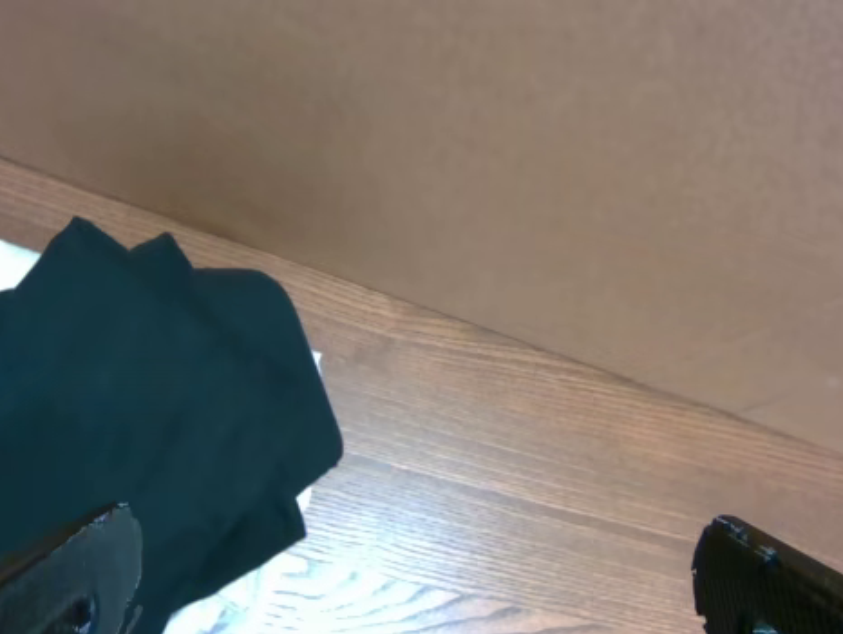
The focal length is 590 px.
Estimate the distance between the camera and the black fabric at (116, 386).
A. 11.2 in B. 6.4 in
A. 11.2 in
can u tell if the black fabric at (116, 386) is left or right of gripper
A. right B. left
B. left
